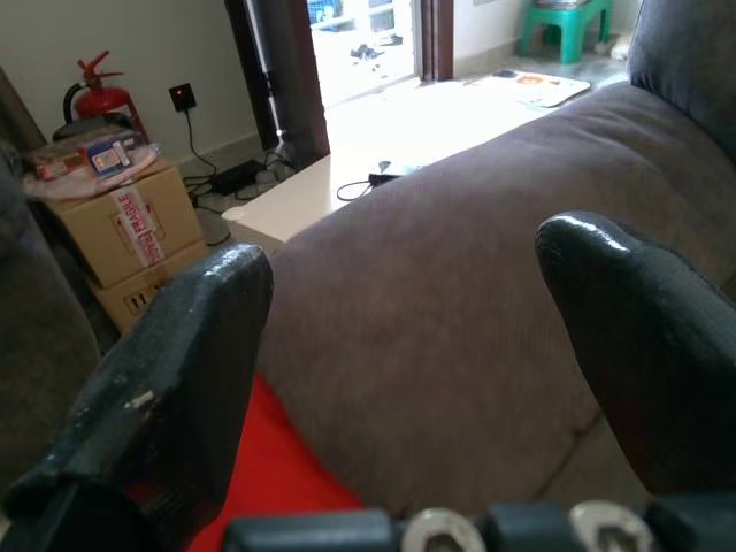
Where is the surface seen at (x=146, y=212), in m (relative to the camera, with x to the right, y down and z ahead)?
(-0.439, -0.116, 0.923)

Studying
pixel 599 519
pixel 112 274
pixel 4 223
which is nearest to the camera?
pixel 599 519

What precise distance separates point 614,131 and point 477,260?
0.945 feet

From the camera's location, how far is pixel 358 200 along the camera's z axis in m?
0.439

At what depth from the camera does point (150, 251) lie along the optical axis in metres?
0.957

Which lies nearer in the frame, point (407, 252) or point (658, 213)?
point (407, 252)

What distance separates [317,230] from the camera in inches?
15.74

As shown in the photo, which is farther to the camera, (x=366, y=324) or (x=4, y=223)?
(x=4, y=223)

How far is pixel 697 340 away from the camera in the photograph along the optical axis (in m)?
0.059

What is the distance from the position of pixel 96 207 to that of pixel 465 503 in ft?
2.775

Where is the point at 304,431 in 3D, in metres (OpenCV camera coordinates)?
(-0.044, 0.115, 0.329)

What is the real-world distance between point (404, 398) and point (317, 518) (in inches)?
10.03

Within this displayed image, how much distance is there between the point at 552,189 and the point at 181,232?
2.621 ft

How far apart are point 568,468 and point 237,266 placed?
0.348 metres

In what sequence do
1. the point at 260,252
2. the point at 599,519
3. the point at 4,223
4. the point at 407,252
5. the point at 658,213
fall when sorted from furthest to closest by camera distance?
the point at 4,223 → the point at 658,213 → the point at 407,252 → the point at 260,252 → the point at 599,519

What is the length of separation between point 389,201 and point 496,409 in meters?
0.197

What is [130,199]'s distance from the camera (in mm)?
896

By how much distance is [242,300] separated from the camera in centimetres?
8.1

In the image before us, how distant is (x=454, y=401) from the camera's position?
0.305 metres

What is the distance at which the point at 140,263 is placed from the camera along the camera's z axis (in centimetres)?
95.6

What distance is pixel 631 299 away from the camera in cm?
7.1

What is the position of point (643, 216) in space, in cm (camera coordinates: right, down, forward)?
(26.1, -5.0, 43.2)

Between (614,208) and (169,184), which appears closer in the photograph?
(614,208)
